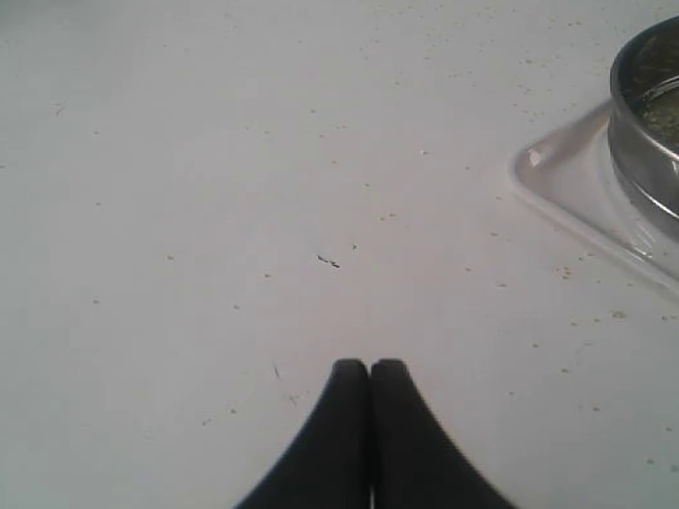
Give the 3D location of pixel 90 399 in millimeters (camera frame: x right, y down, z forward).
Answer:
(-107, 62, 283)

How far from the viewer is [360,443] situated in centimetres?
8.7

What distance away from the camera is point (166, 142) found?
1.378 ft

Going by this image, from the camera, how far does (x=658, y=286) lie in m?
0.298

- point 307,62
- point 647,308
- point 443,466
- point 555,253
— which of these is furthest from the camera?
point 307,62

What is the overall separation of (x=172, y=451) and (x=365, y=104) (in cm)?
26.3

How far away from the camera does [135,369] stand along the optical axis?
29.2 cm

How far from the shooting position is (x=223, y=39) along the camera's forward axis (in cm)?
51.9

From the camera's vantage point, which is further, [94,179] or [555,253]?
[94,179]

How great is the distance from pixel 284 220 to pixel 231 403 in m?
0.116

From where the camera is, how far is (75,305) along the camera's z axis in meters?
0.323

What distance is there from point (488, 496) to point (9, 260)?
1.109ft

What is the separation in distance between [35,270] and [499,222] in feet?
0.806

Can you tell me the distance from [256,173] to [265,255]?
0.072 metres

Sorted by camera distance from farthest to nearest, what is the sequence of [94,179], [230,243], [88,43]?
[88,43], [94,179], [230,243]

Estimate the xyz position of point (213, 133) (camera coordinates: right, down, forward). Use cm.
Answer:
(-8.3, -8.0, 42.3)

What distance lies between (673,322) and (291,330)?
17.2 cm

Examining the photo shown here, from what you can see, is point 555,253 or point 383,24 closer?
point 555,253

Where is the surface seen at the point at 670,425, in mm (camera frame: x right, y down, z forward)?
(129, 67, 250)

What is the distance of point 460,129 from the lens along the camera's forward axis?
403 millimetres

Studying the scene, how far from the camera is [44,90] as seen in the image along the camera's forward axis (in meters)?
0.484

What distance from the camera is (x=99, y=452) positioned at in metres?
0.265

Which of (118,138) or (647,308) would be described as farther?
(118,138)
